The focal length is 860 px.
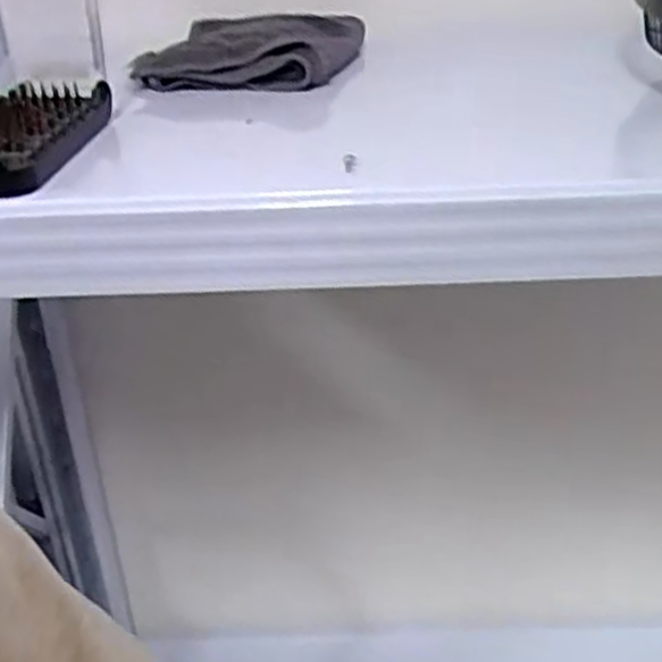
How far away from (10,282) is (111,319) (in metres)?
0.57

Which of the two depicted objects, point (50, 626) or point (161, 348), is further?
point (161, 348)

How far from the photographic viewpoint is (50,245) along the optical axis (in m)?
0.47

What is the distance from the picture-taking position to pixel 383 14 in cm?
76.2

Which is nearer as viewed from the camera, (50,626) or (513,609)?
(50,626)

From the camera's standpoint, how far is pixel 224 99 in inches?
25.70

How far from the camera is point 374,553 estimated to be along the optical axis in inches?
47.07

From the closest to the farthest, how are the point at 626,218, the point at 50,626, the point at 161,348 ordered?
the point at 50,626 < the point at 626,218 < the point at 161,348

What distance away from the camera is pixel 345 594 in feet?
3.95

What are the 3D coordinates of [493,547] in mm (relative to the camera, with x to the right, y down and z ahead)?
(222, 297, 1183)

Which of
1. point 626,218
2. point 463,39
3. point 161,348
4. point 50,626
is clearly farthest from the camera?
point 161,348

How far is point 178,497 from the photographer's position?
1.18 metres

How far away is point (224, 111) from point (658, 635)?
909 millimetres

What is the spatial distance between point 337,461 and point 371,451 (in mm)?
51

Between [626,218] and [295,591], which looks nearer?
[626,218]

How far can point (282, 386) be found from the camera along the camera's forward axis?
1081 millimetres

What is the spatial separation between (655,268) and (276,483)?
78.4 cm

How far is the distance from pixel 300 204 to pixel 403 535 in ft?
2.71

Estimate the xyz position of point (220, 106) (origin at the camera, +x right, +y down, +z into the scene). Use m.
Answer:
(-0.084, -0.172, 0.657)

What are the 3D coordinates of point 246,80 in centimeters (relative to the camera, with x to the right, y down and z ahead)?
(-6.2, -18.5, 63.6)

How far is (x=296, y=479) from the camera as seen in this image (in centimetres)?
116.8

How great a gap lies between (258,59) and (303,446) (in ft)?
2.02

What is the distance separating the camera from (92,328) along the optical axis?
1053 mm
